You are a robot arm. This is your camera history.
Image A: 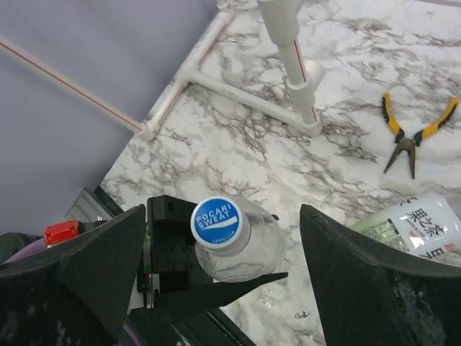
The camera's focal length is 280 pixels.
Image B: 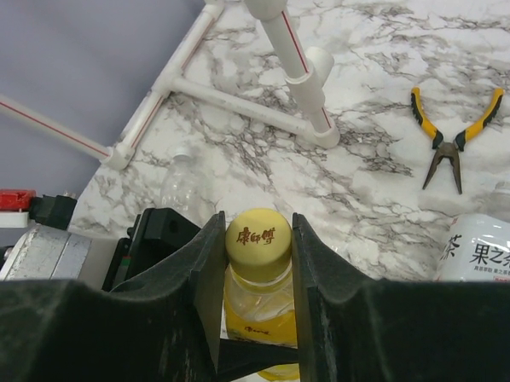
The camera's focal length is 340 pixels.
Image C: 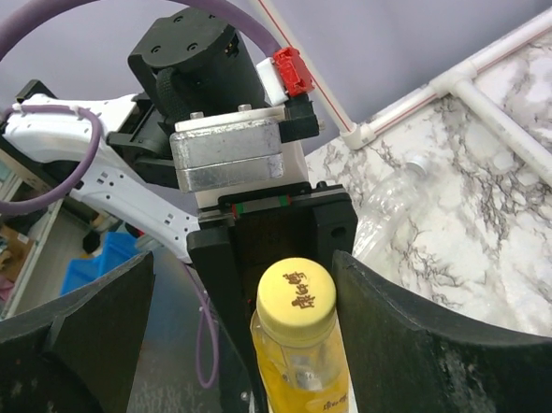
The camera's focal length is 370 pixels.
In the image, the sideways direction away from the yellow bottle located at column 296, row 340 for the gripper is left.
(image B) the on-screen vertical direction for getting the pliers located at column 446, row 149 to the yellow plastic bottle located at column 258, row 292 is down
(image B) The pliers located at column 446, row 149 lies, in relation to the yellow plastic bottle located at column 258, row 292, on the right side of it in the image.
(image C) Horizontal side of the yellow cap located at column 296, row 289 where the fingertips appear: left
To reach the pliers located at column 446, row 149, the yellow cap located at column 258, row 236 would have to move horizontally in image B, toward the right.
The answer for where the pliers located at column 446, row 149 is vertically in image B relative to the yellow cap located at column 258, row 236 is up.
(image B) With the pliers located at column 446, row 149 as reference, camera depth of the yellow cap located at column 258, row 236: closer.
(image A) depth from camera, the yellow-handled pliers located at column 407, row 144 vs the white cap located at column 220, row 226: farther
